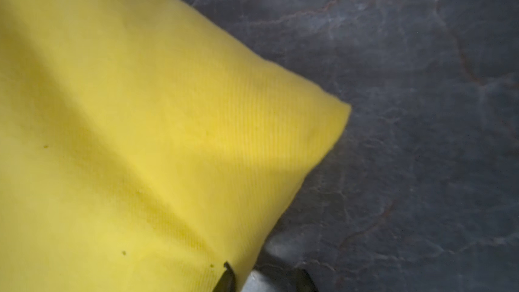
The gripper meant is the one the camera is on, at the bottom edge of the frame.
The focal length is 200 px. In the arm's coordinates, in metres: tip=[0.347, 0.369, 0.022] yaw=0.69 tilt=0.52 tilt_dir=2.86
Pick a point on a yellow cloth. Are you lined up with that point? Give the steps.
Yellow cloth: at (150, 142)
Spot straight below the gripper: (267, 275)
Error right in the image ≈ -0.043 m
Error up in the image ≈ 0.060 m
Image right, in the arm's axes = (cos(yaw), sin(yaw)) = (cos(0.69), sin(0.69)) = (0.771, 0.637)
Image up, in the arm's axes = (-sin(yaw), cos(yaw)) = (-0.637, 0.771)
Move = error right × image right + error up × image up = -0.043 × (0.771, 0.637) + 0.060 × (-0.637, 0.771) = (-0.071, 0.019) m
New position = tip + move = (0.347, 0.369) + (-0.071, 0.019) = (0.276, 0.388) m
Length of the move = √((-0.071)² + 0.019²) = 0.073 m
Lined up (within 0.02 m)? 0.073 ≥ 0.02, so no
